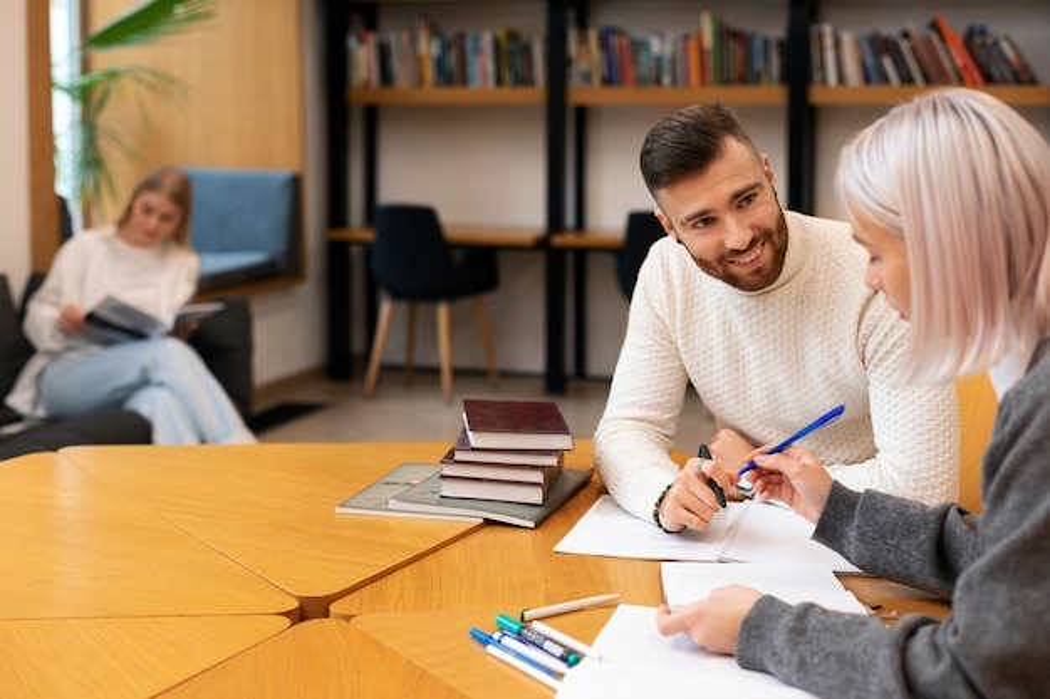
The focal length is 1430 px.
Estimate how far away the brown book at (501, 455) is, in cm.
185.0
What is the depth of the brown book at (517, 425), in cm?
184.8
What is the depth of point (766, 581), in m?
1.544
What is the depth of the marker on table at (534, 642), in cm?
135.2
